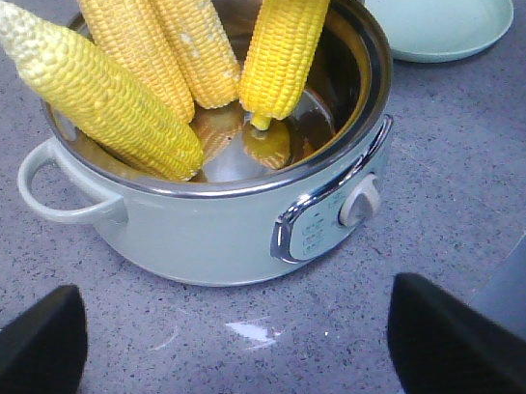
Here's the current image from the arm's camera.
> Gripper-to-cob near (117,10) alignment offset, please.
Shift 0.079 m to the left and 0.066 m up.
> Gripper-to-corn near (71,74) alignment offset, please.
Shift 0.085 m to the left and 0.036 m up.
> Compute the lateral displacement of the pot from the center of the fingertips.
About 0.009 m to the right.
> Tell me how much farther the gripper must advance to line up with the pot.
It's 0.155 m.
